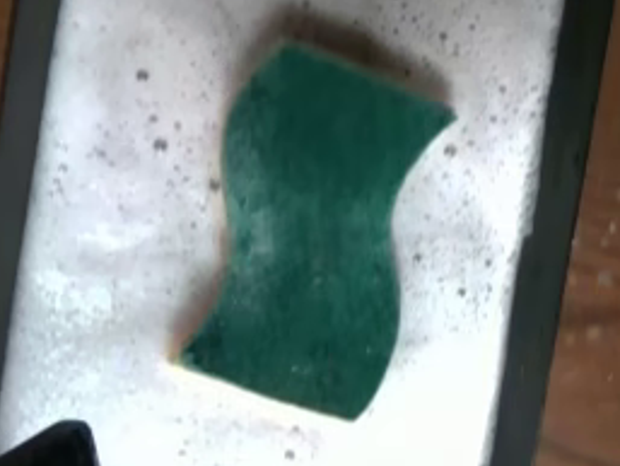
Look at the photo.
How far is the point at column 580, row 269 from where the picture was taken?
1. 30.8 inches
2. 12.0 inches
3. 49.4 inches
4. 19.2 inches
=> 2
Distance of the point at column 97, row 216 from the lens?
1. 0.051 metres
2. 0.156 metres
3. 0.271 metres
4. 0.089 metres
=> 3
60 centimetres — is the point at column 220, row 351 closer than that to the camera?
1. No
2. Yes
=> 2
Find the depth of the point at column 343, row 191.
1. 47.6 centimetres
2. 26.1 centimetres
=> 2
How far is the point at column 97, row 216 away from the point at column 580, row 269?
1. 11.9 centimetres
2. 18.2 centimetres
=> 2
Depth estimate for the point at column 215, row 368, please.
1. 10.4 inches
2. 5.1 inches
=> 1
